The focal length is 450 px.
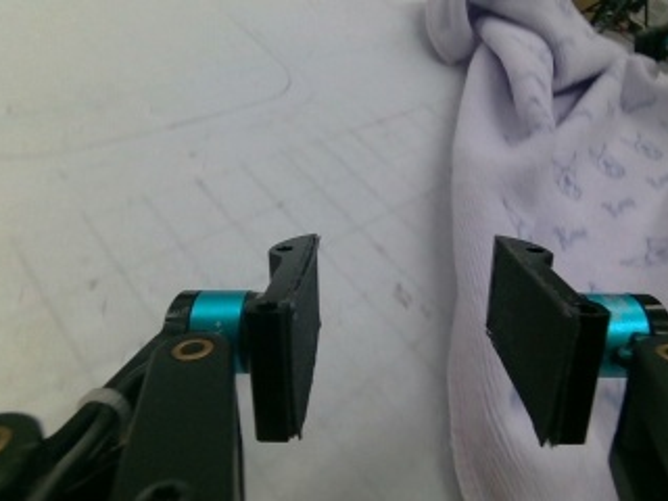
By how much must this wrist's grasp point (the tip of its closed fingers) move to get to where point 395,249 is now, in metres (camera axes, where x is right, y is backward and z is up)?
(0.006, -0.058, 0.007)

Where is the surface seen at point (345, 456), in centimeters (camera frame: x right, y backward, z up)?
(0.3, -11.8, -5.4)

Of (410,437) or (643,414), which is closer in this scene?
(643,414)

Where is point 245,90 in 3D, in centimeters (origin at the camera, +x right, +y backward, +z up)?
(-4.1, -21.2, 7.4)

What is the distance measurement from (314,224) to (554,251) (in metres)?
0.10

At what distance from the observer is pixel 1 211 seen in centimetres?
14.2

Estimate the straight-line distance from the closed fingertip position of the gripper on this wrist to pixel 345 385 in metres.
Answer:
0.04

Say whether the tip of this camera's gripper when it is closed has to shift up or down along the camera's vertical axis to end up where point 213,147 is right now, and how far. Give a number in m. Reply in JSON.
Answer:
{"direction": "up", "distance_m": 0.047}

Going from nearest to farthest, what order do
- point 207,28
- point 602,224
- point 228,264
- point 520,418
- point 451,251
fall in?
point 520,418 < point 228,264 < point 451,251 < point 602,224 < point 207,28

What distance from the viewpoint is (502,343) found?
3.64 inches

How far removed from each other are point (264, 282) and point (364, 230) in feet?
0.15

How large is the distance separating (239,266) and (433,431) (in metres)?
0.08

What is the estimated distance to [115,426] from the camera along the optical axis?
0.06 meters

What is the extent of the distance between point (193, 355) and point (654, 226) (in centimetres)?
23.6

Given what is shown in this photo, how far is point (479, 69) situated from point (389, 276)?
15.0 centimetres

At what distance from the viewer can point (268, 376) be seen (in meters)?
0.07

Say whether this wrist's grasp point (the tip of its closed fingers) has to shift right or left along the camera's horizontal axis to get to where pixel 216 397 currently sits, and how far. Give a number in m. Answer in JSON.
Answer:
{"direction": "left", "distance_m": 0.032}

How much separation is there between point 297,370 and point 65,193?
117 mm

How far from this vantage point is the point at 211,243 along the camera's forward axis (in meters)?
0.15

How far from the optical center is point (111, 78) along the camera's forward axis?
194 mm

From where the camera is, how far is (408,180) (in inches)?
7.81

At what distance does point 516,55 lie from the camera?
241 mm

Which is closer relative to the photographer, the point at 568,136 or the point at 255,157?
the point at 255,157

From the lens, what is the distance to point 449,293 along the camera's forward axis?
16.3 centimetres

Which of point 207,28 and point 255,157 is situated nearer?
point 255,157

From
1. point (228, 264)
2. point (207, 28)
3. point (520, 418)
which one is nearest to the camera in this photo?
point (520, 418)

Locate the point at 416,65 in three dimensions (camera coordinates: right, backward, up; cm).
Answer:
(5.1, -27.3, 11.3)
